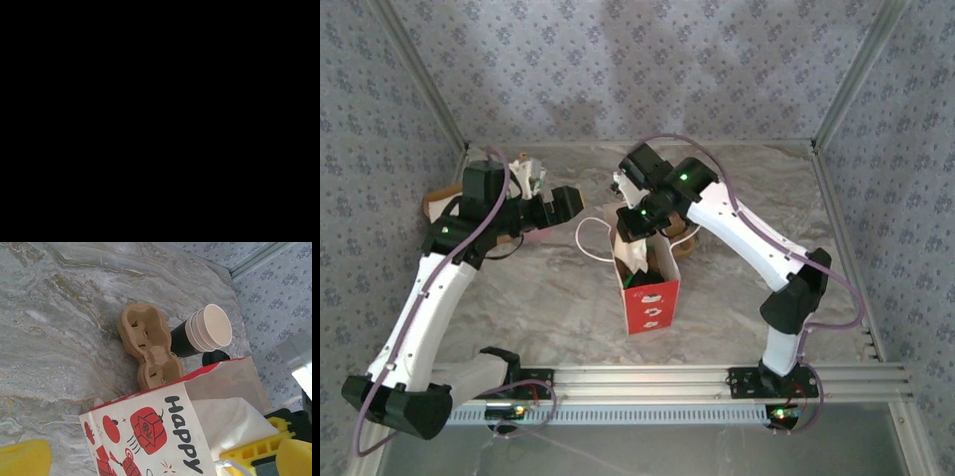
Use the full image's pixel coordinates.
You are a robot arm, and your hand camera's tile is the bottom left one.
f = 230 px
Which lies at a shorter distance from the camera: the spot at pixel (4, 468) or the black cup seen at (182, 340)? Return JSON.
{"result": "spot at pixel (4, 468)"}

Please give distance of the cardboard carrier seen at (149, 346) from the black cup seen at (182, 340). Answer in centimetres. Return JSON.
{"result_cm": 7.1}

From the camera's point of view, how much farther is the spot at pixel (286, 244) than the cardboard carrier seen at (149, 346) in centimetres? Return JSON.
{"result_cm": 30.2}

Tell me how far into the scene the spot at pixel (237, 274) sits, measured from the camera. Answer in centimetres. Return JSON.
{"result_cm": 89.9}

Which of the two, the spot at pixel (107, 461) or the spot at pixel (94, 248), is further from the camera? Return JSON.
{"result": "spot at pixel (94, 248)"}

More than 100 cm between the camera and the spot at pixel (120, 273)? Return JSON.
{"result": false}

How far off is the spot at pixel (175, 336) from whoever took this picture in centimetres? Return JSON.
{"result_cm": 49.1}

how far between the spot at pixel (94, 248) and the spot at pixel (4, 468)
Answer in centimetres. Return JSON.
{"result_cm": 51.7}

